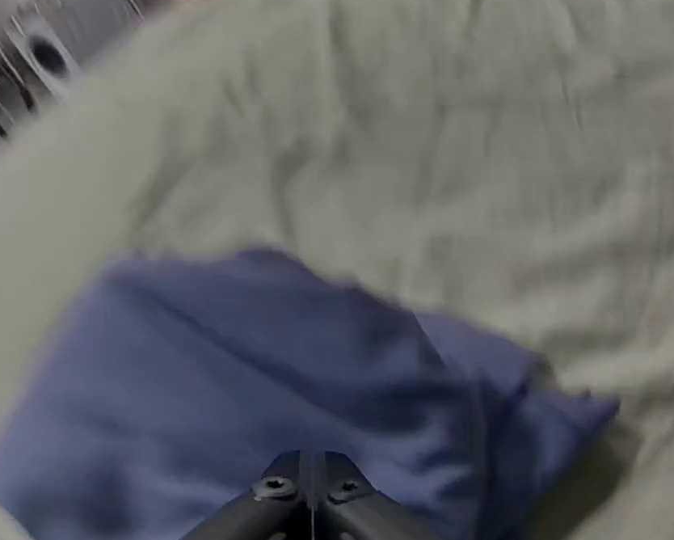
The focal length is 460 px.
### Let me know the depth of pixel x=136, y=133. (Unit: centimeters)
about 53.4 centimeters

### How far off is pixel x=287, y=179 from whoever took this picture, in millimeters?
about 317 millimeters

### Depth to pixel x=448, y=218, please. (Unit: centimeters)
about 23.7 centimeters

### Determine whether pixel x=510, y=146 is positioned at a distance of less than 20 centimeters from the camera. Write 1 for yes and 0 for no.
0

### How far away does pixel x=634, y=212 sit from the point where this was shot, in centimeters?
about 19.2 centimeters

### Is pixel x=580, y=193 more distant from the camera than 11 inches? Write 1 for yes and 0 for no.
0

